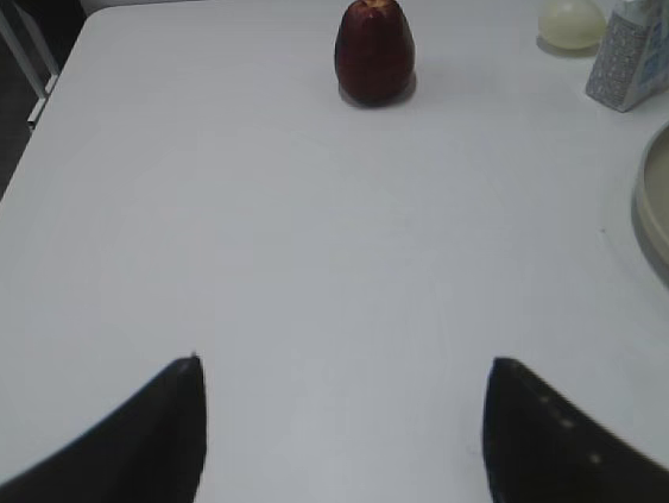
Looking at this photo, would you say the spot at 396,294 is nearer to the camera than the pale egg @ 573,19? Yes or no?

Yes.

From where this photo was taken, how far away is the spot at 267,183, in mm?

About 458 mm.

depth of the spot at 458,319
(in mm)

About 369 mm.

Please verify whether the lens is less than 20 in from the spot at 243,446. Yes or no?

Yes.

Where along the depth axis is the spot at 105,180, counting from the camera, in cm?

About 47.7 cm.

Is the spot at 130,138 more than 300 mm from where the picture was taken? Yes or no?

Yes.

